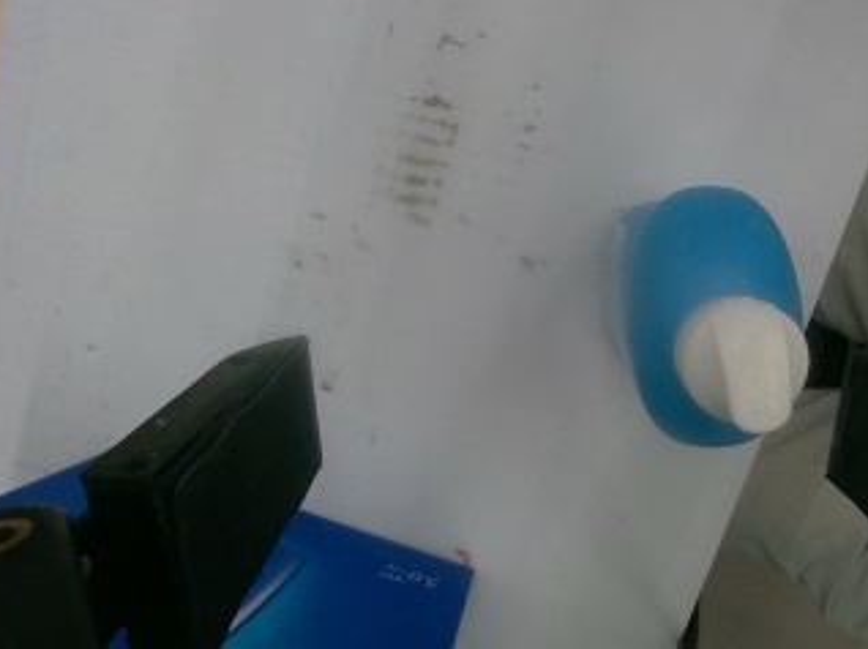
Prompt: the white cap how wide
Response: around 3.3 centimeters

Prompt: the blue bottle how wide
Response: around 5.2 centimeters

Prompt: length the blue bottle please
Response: around 8.1 centimeters

